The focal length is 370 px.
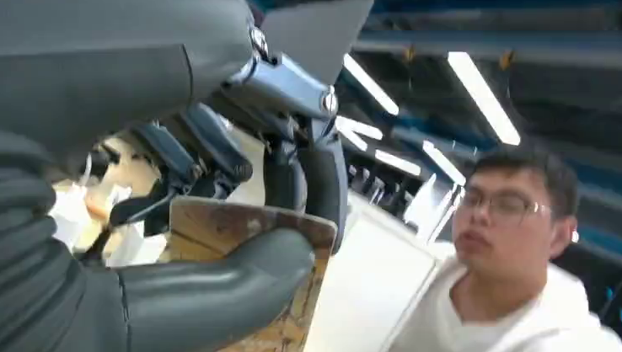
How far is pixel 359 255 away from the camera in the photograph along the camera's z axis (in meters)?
0.467

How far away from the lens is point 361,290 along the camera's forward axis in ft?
1.602

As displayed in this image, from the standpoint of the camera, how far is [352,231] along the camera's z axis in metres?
0.447

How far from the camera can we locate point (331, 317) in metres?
0.473

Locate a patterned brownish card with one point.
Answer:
[279,344]

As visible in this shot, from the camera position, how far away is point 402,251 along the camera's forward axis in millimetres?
506

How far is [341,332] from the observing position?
1.612 ft

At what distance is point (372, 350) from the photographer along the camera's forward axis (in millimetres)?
537
